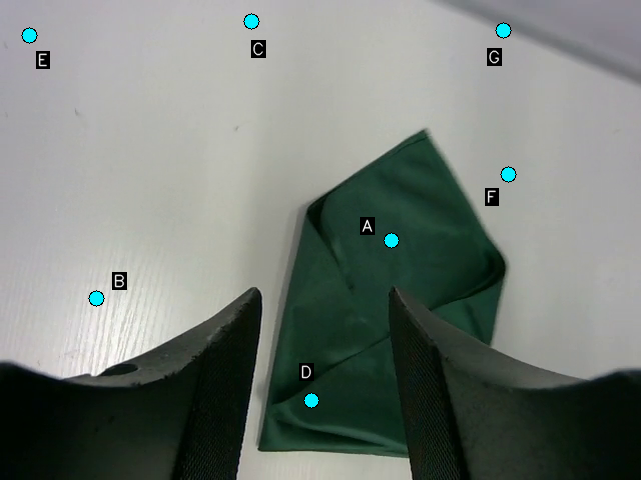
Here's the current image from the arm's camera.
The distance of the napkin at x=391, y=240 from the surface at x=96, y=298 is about 0.27 m.
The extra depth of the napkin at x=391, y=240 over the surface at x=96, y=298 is 0.08 m.
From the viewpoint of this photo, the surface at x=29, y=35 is 0.32 m away.
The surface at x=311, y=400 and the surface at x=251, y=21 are 0.37 m apart.
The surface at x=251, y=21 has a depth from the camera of 0.38 m.
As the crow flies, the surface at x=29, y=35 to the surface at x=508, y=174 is 0.49 m.
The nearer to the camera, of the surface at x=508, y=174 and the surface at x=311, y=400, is the surface at x=311, y=400.
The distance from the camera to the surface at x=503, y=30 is 0.47 m.
